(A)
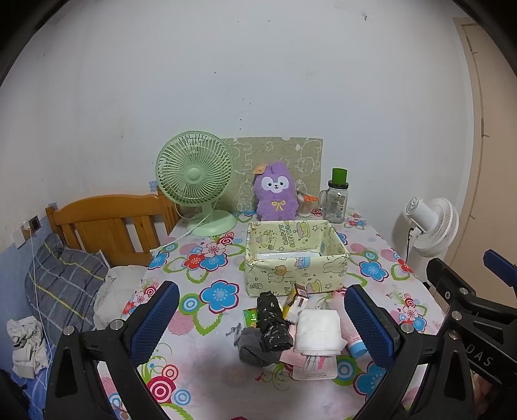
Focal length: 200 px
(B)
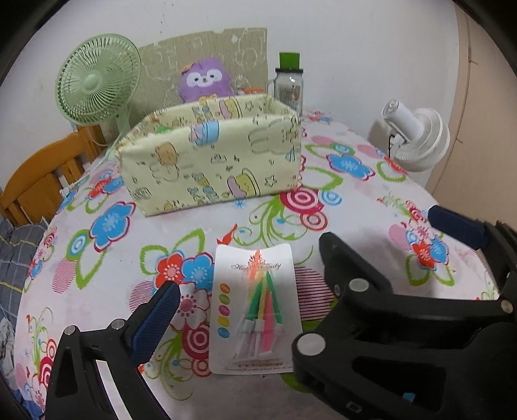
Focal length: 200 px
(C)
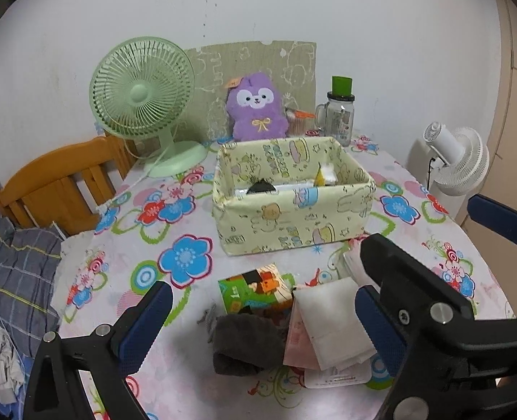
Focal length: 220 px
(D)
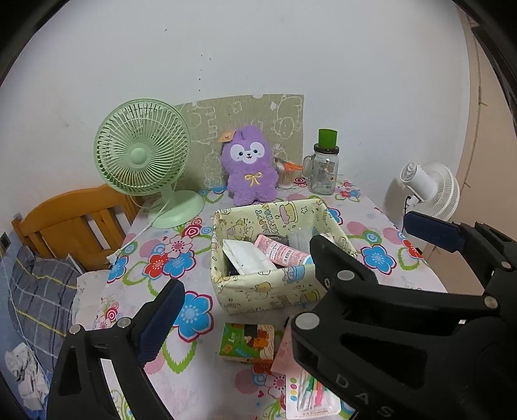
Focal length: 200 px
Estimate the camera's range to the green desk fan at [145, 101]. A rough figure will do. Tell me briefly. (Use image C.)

I'd say 34cm.

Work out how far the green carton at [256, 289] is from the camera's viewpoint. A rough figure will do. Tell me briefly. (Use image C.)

I'd say 23cm.

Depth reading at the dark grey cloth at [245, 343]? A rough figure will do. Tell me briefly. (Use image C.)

I'd say 16cm.

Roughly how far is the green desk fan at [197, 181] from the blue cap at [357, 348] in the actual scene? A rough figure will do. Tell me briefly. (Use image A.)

52cm or so.

